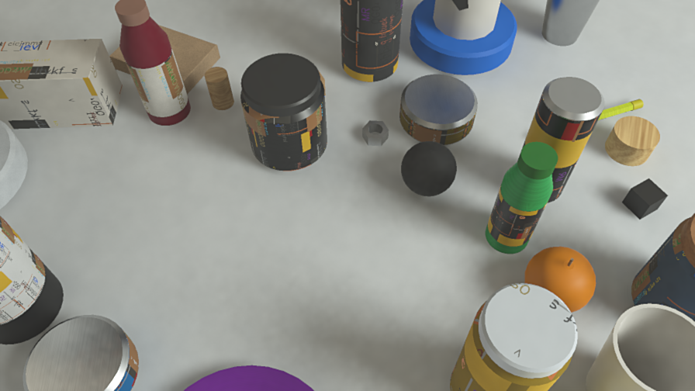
[request] Let me know how far beyond the bottle at pixel x=522, y=198 the can at pixel x=437, y=108 sits along the viewing direction. In cm, please. No need to be exact. Leave out the unit.
[reply] 14
[request] Depth estimate for the cube at pixel x=644, y=198, please. In cm, please. No need to be exact. Leave out the unit.
[reply] 57
[request] From the camera, how far is the ball at pixel x=428, y=168 in cm? No need to be exact. Leave out the unit.
[reply] 57
